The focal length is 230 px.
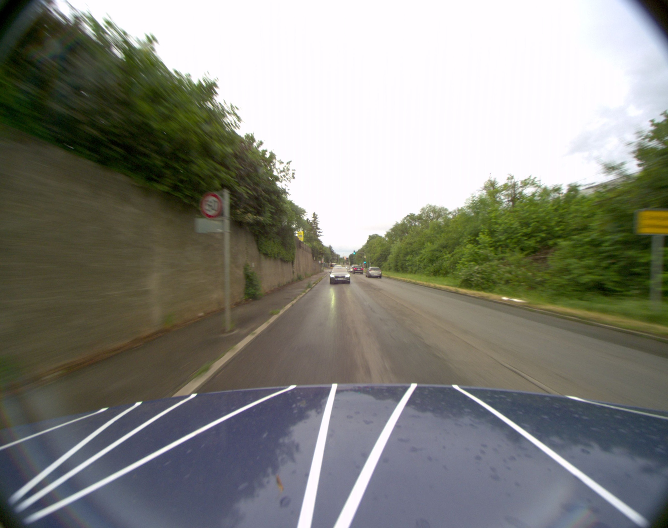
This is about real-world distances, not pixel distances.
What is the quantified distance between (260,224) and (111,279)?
7.18 metres

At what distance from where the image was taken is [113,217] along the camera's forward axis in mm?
4394

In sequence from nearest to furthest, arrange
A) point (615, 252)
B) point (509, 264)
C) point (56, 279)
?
point (56, 279) → point (615, 252) → point (509, 264)

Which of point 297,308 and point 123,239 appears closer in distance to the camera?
point 123,239

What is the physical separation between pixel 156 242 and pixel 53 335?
2.59 meters

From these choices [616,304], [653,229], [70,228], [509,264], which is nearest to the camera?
[70,228]

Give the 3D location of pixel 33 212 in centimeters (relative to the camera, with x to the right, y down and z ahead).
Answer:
(-416, -75, 323)

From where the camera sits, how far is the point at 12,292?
2974 mm

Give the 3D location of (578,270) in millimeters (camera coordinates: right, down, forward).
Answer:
(9521, 140, 9196)

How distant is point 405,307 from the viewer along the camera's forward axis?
8.61 metres

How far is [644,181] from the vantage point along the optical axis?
7.36m

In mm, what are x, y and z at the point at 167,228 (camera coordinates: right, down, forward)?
(-4141, -939, 5781)

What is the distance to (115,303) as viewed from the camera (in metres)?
4.31

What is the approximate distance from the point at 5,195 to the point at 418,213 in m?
52.4

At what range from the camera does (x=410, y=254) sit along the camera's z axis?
3520cm

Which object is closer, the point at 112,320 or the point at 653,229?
the point at 112,320

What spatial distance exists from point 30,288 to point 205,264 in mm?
4209

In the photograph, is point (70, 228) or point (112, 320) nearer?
point (70, 228)

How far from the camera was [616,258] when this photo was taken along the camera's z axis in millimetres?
8884

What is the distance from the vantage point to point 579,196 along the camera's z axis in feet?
54.3

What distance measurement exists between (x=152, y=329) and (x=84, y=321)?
4.53ft

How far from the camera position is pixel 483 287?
14.2 meters

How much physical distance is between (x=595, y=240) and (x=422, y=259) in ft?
68.0
